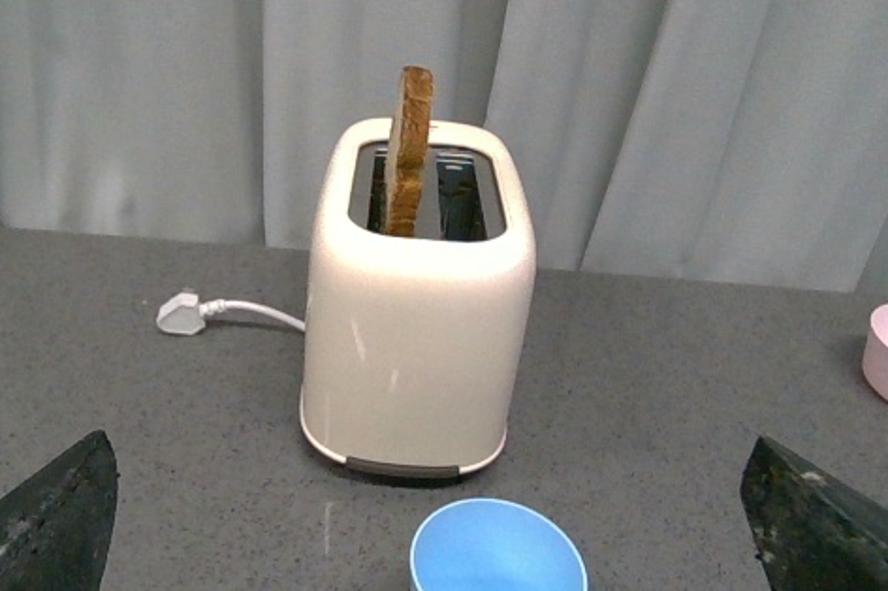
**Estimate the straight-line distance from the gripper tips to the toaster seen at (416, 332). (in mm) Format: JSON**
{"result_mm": 307}

